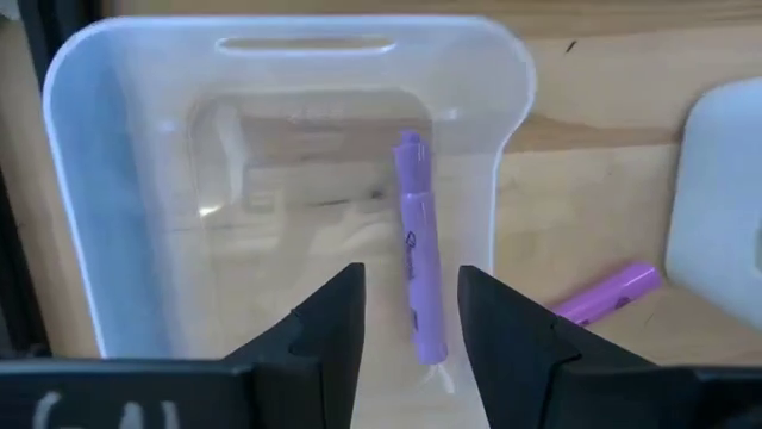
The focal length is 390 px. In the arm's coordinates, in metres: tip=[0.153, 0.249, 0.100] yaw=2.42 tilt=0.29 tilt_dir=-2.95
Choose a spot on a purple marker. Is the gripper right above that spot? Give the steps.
Purple marker: pixel (411, 153)
Going straight down, the gripper lands at: (371, 232)
Gap right in the picture ≈ 0.017 m
Gap up in the picture ≈ 0.041 m
Picture right, in the arm's axes = (cos(yaw), sin(yaw)) = (cos(2.42), sin(2.42)) = (-0.751, 0.661)
Picture up, in the arm's axes = (-sin(yaw), cos(yaw)) = (-0.661, -0.751)
Move = gap right · picture right + gap up · picture up = 0.017 · (-0.751, 0.661) + 0.041 · (-0.661, -0.751) = (-0.040, -0.020) m
Target = tip + move = (0.153, 0.249) + (-0.040, -0.020) = (0.113, 0.229) m
Length of the move = √((-0.040)² + (-0.020)²) = 0.045 m
Lined up (within 0.02 m)? 0.045 ≥ 0.02, so no
